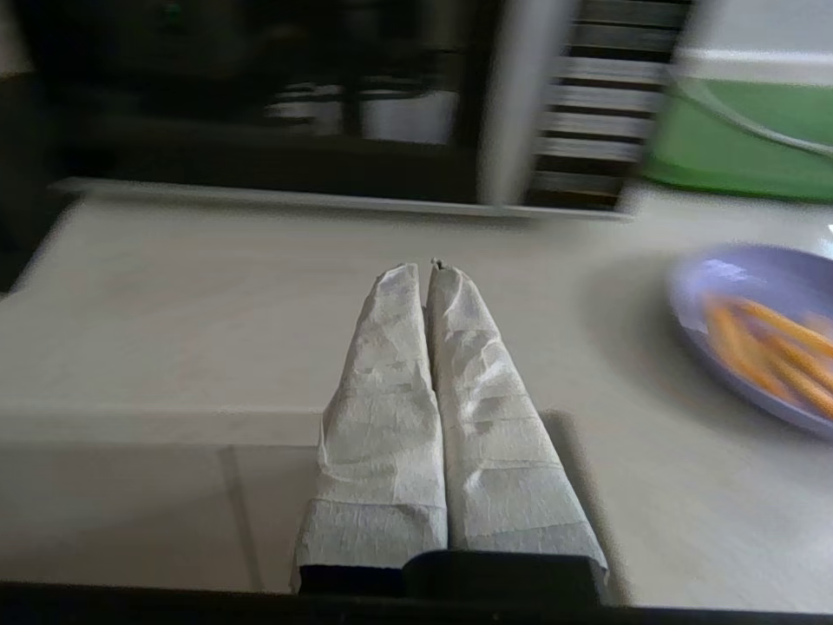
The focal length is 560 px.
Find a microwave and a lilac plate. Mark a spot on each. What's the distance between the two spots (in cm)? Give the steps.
Microwave: pixel (401, 105), depth ≈ 42.6 cm
Lilac plate: pixel (786, 279), depth ≈ 44.7 cm
Offset across the image ≈ 34.0 cm
Depth offset = 44.7 - 42.6 = 2.1 cm
Total distance = sqrt(offset across the image^2 + depth offset^2) = sqrt(34.0^2 + 2.1^2) = 34.1 cm
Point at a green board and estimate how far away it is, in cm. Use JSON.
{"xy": [709, 157], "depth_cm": 58.3}
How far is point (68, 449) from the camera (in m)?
0.36
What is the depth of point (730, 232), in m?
0.51
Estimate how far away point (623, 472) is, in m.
0.32
